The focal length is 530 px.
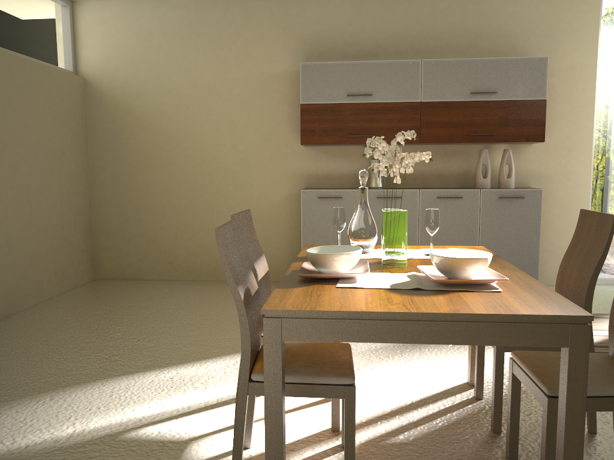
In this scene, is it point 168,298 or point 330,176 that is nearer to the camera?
point 168,298

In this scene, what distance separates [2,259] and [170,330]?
1.60 m

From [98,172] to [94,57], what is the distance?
1.21m

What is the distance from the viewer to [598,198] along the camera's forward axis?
5457mm

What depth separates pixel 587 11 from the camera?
5.15m

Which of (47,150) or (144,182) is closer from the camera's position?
(47,150)

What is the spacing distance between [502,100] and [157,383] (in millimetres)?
3937

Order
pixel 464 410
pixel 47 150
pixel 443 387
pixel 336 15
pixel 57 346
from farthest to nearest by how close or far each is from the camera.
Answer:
pixel 336 15 > pixel 47 150 > pixel 57 346 > pixel 443 387 > pixel 464 410

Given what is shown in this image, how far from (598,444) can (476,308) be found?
126 cm

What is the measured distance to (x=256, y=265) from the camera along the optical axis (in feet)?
8.52

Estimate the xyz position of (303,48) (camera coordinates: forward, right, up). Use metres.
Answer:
(5.45, -0.03, 1.86)

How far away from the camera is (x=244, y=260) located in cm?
223

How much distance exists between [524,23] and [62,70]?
4659mm

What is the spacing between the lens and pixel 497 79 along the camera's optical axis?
16.3 ft

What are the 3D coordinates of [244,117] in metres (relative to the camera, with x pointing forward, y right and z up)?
(5.59, -0.66, 1.19)

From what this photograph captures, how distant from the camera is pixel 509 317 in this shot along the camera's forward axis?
1599 mm

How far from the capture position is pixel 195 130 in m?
5.65

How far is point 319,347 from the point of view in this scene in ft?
7.31

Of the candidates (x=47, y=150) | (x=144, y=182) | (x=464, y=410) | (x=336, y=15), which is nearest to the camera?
(x=464, y=410)

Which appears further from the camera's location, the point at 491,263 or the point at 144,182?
the point at 144,182

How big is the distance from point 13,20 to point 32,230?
6.12 feet

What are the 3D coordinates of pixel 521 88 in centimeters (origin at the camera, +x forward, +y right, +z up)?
(497, 200, 132)

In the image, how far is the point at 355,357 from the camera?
3459 millimetres
